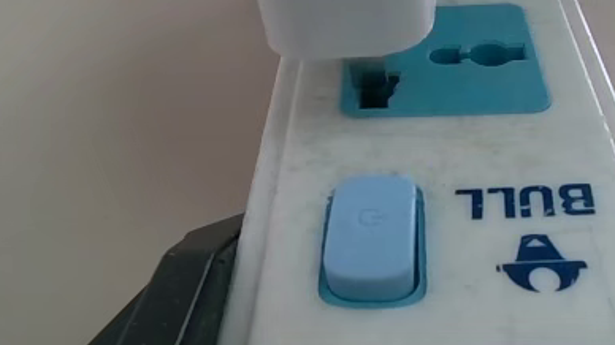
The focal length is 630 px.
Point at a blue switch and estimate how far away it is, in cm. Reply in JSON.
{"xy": [371, 239], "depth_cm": 7.5}
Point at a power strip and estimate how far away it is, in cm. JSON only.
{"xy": [444, 200], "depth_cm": 8.3}
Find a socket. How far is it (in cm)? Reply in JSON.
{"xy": [441, 60], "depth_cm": 10.9}
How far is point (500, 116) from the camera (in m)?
0.095
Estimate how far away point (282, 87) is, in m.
0.104
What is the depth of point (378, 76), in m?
0.102
